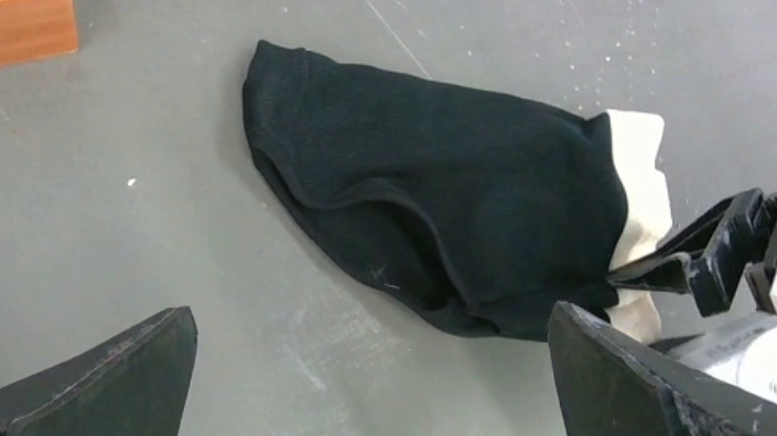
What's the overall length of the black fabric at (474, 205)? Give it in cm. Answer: Taking its longest dimension, the black fabric at (474, 205) measures about 19.7 centimetres.
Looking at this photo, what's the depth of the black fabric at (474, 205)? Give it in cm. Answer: Relative to the camera, the black fabric at (474, 205) sits at a depth of 31.9 centimetres.
